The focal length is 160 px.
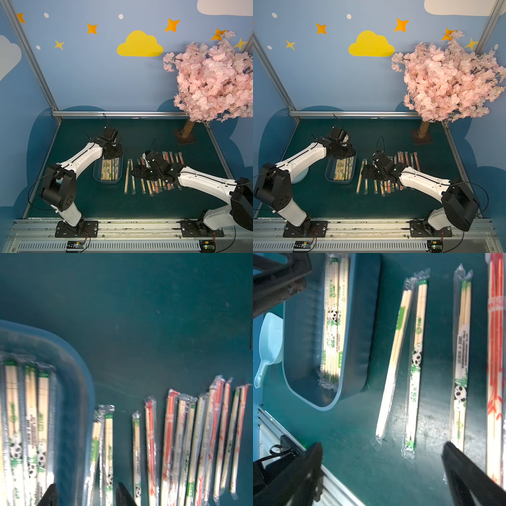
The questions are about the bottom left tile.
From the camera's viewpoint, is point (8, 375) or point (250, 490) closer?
point (8, 375)

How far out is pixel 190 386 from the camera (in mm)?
304

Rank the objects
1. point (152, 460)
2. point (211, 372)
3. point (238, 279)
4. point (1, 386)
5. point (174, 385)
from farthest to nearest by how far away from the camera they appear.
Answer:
point (238, 279) → point (211, 372) → point (174, 385) → point (152, 460) → point (1, 386)

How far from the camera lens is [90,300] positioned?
190mm

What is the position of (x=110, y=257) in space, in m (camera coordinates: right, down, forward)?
(-0.022, -0.141, 0.203)

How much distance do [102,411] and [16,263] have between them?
0.594 feet

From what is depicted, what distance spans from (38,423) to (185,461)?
0.270 meters

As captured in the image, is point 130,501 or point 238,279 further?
point 238,279

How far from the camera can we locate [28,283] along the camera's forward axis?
14.8 centimetres

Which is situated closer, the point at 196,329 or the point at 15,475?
the point at 15,475

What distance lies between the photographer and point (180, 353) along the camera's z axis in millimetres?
285

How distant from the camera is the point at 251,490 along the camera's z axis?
0.468 m

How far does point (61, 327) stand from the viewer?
0.170 metres

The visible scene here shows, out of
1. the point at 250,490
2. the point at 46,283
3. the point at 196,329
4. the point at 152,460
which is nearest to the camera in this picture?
the point at 46,283

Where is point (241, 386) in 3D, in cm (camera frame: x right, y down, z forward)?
(22.7, 1.6, 39.3)

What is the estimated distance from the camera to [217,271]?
0.322m

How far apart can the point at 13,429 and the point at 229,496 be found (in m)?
0.482

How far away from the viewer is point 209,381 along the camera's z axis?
1.091 feet

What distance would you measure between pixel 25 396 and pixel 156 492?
10.07 inches

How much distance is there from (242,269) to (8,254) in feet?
1.297

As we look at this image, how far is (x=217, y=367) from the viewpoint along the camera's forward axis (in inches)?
13.49

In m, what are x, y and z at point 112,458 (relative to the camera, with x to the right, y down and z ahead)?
(-0.021, 0.106, 0.220)

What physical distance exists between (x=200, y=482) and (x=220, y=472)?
0.203 feet
